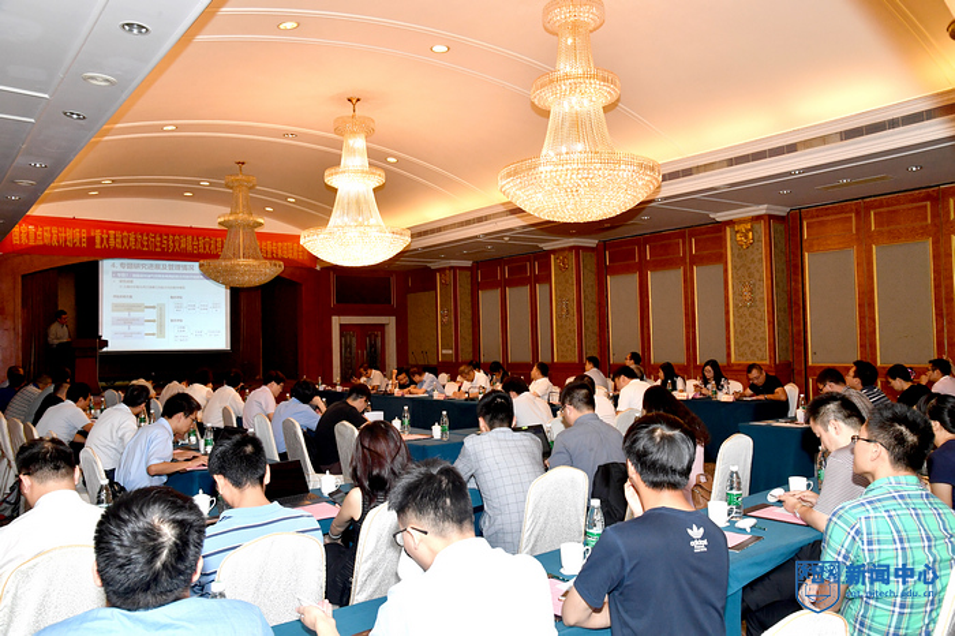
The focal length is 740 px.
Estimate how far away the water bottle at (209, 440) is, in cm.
543.0
